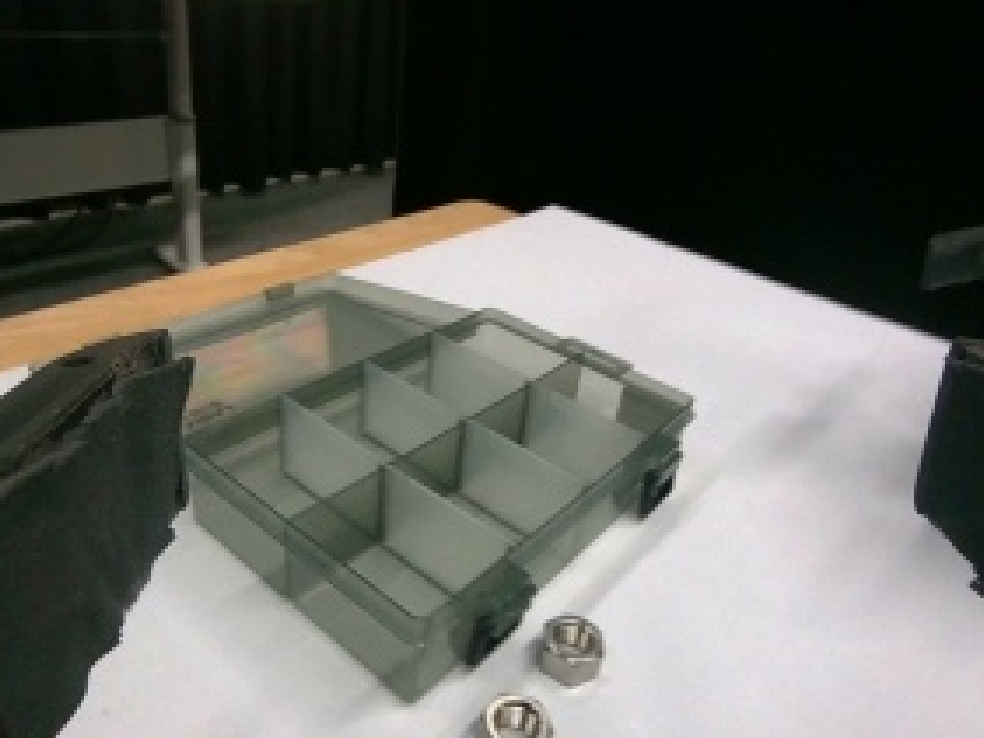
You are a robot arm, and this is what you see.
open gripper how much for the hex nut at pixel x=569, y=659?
Just about 1 in.
